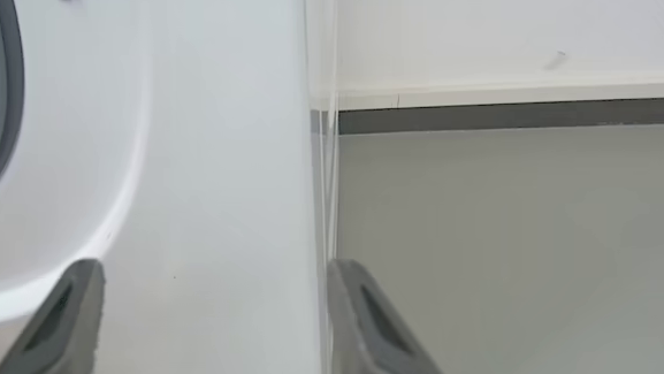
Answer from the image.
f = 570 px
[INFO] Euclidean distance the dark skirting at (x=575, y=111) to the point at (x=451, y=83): 18.5 cm
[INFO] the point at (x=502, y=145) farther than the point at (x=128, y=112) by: 66.9 cm
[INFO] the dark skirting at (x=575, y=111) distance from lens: 93.9 cm
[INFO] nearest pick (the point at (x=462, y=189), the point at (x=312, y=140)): The point at (x=312, y=140)
